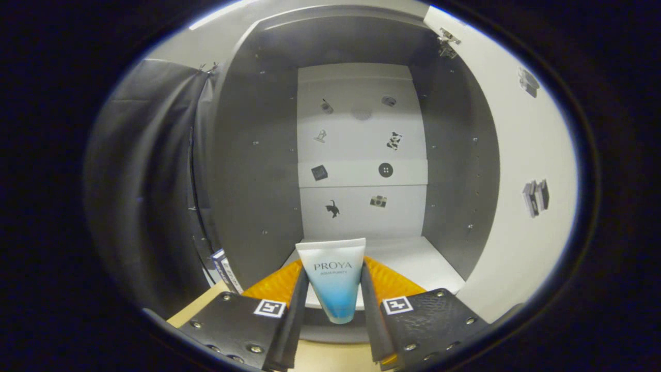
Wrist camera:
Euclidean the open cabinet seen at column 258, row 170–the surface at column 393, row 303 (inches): 10.5
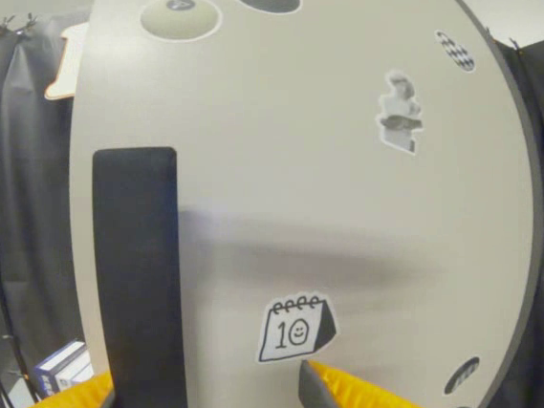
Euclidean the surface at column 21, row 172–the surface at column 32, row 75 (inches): 13.8
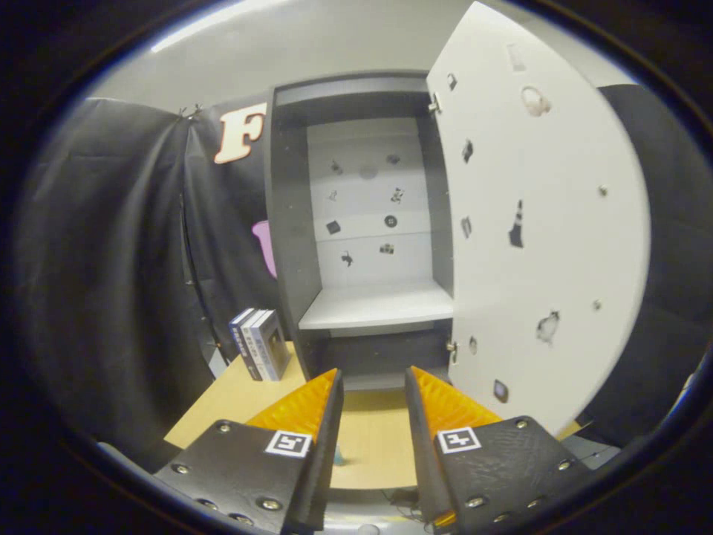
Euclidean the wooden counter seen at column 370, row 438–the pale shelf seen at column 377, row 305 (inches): 15.5
